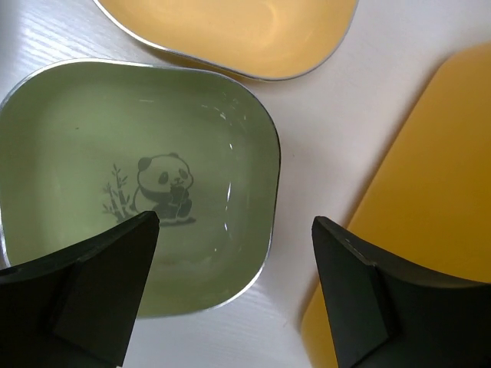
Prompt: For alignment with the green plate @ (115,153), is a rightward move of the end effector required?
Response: No.

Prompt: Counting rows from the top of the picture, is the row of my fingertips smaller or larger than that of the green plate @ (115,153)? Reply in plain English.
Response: The row number is larger for the fingertips.

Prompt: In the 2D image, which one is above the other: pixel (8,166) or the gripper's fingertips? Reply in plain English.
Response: Pixel (8,166) appears above the gripper's fingertips in the 2D image.

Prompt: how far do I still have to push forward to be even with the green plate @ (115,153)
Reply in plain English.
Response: The along-axis distance from the fingertips to the green plate @ (115,153) works out to 4.8 cm.

